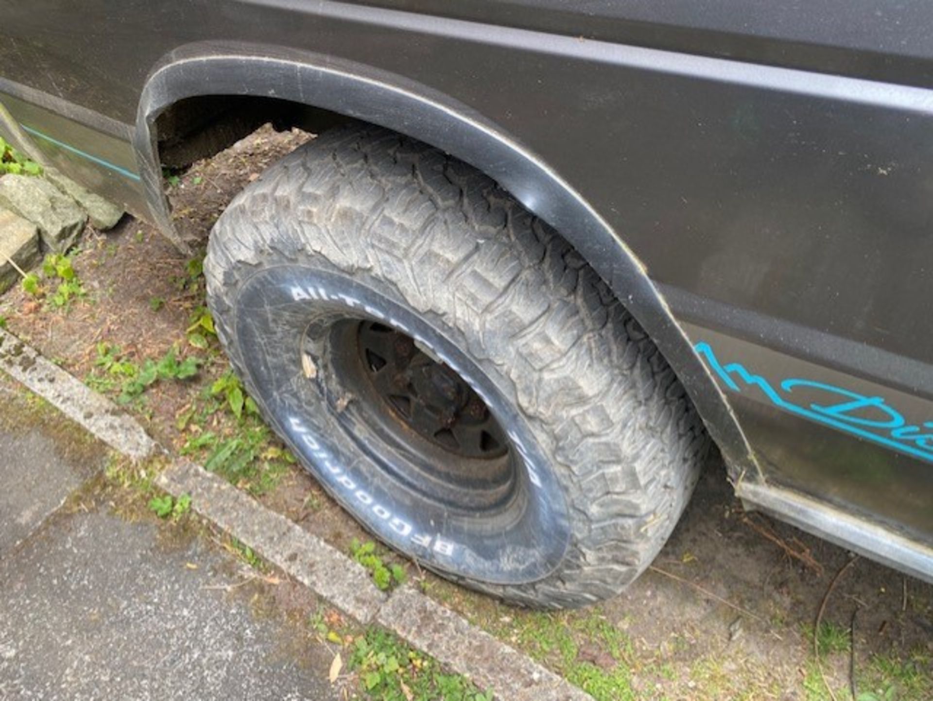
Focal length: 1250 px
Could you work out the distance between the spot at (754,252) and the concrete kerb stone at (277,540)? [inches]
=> Around 40.0 inches
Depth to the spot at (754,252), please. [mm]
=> Around 1348 millimeters
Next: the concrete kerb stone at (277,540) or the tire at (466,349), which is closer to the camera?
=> The tire
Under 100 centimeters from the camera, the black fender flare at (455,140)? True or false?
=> False
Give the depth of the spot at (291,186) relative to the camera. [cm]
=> Around 169.2 centimeters
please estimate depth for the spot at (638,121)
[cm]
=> Around 133.4 centimeters
